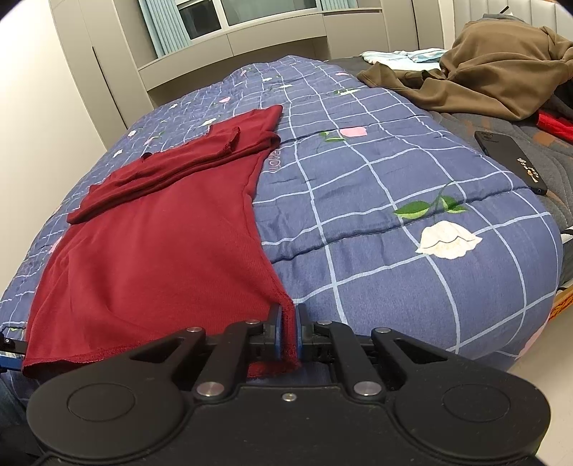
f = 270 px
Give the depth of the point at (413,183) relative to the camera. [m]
approx. 0.23 m
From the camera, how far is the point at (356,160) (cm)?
approx. 29 cm
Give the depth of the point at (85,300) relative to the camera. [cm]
approx. 20 cm
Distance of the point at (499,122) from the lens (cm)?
approx. 38 cm
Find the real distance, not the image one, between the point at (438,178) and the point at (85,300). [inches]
approx. 14 in
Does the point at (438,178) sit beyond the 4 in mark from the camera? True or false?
true
